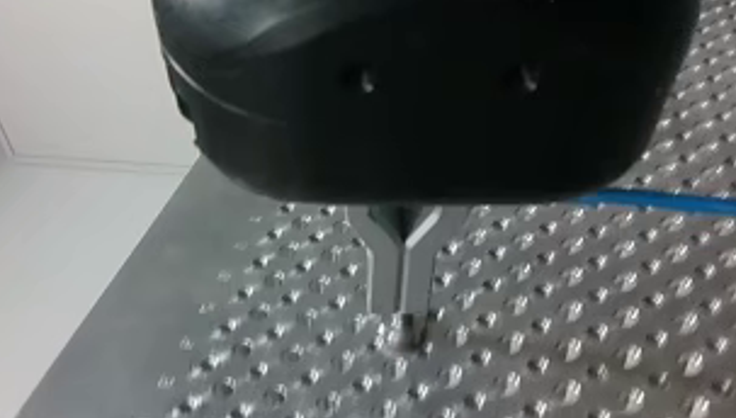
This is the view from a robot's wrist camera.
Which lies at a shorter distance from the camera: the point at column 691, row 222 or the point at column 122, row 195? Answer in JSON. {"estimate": "point at column 691, row 222"}
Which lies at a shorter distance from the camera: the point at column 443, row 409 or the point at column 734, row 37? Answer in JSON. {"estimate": "point at column 443, row 409"}
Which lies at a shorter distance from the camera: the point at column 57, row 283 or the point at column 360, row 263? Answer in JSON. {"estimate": "point at column 360, row 263"}
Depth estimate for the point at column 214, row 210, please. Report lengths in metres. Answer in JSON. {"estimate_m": 0.356}
